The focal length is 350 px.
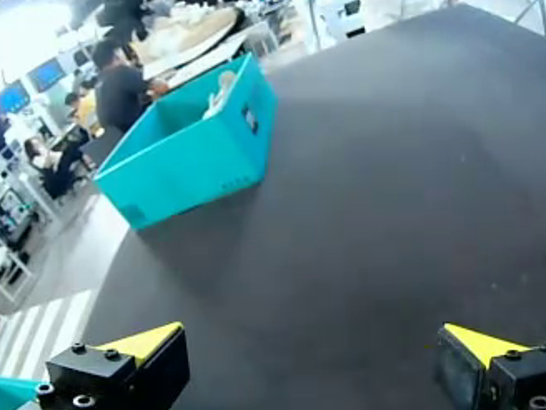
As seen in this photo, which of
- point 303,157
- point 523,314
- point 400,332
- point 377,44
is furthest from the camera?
point 377,44

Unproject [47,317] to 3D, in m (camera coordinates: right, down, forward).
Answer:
(-1.873, 0.912, 2.355)

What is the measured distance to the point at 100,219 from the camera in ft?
10.70

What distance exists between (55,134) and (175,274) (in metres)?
5.97

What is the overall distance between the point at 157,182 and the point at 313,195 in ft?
0.93

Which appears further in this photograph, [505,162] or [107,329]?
[107,329]

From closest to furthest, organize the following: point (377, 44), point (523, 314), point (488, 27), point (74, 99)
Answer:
1. point (523, 314)
2. point (488, 27)
3. point (377, 44)
4. point (74, 99)

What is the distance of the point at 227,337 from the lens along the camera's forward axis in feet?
1.22

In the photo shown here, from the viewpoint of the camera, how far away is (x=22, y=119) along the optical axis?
4.78 m

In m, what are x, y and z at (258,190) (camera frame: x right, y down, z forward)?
(-0.023, -0.023, 0.571)

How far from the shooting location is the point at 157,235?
0.62 metres

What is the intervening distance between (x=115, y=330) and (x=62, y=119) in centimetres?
592.6

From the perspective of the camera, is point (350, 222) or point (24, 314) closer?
point (350, 222)

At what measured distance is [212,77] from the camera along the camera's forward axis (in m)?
0.84

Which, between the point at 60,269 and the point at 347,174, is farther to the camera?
the point at 60,269

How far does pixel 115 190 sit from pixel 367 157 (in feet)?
1.48

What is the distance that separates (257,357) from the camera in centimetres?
33.4

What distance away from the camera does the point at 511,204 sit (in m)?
0.31

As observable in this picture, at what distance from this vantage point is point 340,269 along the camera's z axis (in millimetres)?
371

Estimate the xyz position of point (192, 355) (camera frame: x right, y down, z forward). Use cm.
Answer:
(-9.6, 17.3, 37.4)

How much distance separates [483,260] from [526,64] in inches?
17.61

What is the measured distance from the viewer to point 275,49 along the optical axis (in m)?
2.52

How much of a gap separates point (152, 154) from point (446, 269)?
1.549ft
